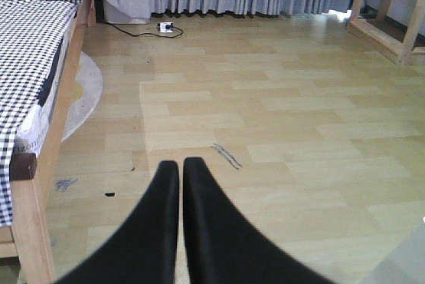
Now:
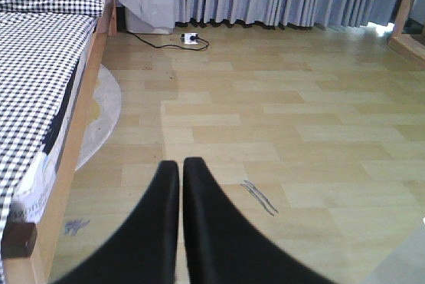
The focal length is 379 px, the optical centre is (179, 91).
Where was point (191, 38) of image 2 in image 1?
[167, 27]
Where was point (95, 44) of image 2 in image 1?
[76, 32]
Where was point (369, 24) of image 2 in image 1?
[330, 11]
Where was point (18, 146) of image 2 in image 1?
[17, 100]
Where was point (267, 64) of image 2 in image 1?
[236, 48]
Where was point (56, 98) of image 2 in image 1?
[45, 66]
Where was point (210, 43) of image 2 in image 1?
[184, 31]
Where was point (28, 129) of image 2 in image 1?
[24, 88]
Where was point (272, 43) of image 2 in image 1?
[241, 30]
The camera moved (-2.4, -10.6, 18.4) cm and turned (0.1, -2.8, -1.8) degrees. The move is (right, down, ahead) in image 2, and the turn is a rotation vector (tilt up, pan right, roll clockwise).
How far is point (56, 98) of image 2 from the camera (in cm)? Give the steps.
In image 1: (45, 66)
Lens distortion: small
With the camera's turn undone = (45, 66) rotated by (-0.1, 2.8, 1.8) degrees = (66, 63)
Disparity in y = 63 - 98 = -35 px
Pixels from centre = 63 - 91 = -28 px
Depth = (focal length · move down - pixels from centre · move ahead) / disparity = (379 · (-10.6) - (-28) · 18.4) / (-35) = (-4017.4 - (-515.2)) / (-35) = -3502.2 / (-35) = 100.1 cm
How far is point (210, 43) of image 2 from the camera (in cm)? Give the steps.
In image 1: (184, 31)
Lens distortion: small
With the camera's turn undone = (184, 31) rotated by (-0.1, 2.8, 1.8) degrees = (204, 32)
Disparity in y = 32 - 43 = -11 px
Pixels from centre = 32 - 91 = -59 px
Depth = (focal length · move down - pixels from centre · move ahead) / disparity = (379 · (-10.6) - (-59) · 18.4) / (-11) = (-4017.4 - (-1085.6)) / (-11) = -2931.8 / (-11) = 266.5 cm
